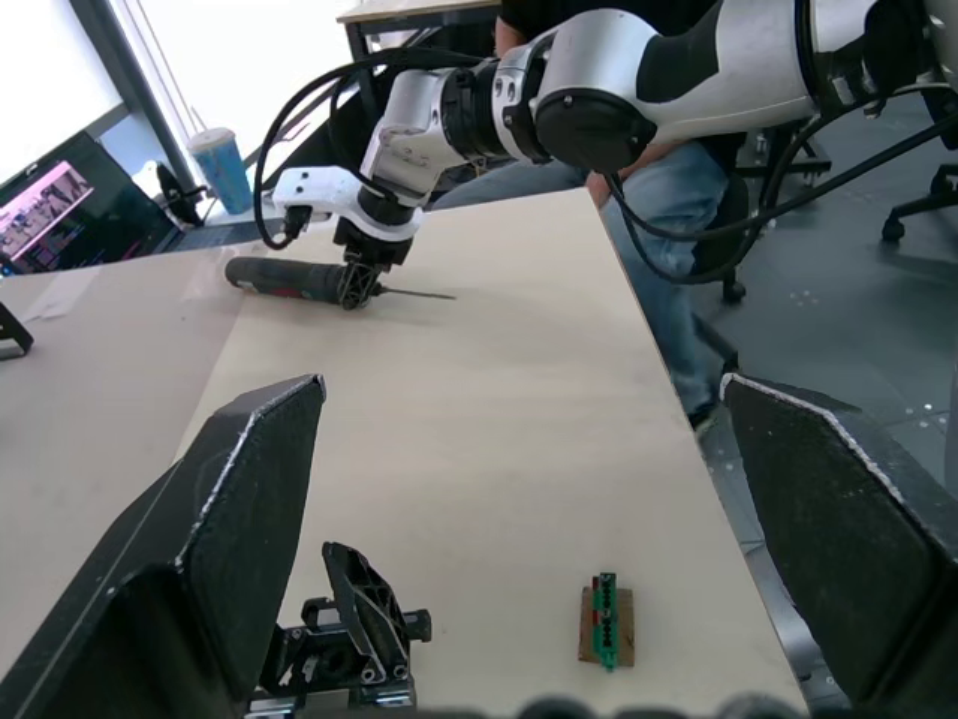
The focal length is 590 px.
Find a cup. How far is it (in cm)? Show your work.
Location: (214, 150)
Opposite edges: (207, 180), (242, 162)
Size in pixels = √((242 - 207)² + (180 - 162)²) = 39 px
Physical size ≈ 7.2 cm
Depth = focal length · physical size / size in pixels = 590 · 7.2 / 39 = 108.9 cm
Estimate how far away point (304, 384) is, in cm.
9.6
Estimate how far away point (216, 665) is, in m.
0.065
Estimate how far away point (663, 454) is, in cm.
38.9
